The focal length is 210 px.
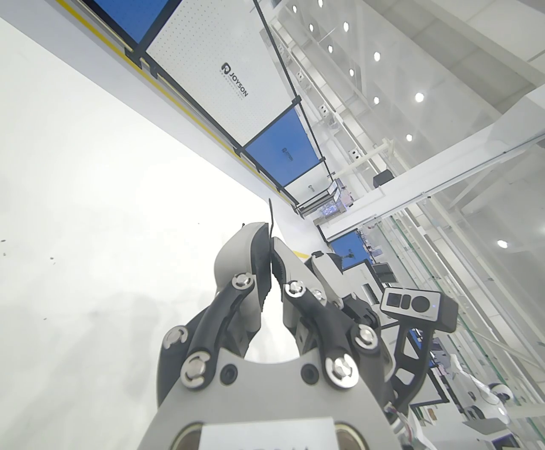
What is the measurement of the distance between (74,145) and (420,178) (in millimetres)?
3918

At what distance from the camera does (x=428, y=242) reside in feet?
14.206

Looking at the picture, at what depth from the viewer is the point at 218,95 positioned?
1.889 metres

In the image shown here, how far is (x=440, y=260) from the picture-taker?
13.722 ft

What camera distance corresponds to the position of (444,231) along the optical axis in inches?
157.13

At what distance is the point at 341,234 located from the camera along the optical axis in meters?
3.766

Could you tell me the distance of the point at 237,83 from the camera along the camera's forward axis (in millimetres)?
1833

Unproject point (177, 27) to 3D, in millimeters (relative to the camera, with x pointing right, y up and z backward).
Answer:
(-715, 1621, -1440)

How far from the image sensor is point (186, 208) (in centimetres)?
33.8

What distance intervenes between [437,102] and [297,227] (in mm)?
3364

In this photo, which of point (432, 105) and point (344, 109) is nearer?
point (432, 105)

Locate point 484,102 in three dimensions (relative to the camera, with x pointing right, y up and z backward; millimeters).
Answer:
(3138, 1997, -2678)

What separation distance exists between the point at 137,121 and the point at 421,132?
5.264m

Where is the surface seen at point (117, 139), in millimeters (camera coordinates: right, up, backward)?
(-226, 145, -280)

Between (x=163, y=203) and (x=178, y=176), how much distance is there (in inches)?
3.54

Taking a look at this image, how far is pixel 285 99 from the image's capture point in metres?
2.040

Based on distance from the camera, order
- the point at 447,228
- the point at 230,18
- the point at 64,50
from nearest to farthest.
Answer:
the point at 64,50 → the point at 230,18 → the point at 447,228

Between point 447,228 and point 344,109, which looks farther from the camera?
point 344,109

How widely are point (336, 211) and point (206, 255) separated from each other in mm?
3801

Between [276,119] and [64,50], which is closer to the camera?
[64,50]

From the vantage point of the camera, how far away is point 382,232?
470.3 cm

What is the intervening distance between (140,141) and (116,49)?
1.910 metres

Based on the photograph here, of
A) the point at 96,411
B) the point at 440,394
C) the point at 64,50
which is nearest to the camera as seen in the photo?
the point at 96,411
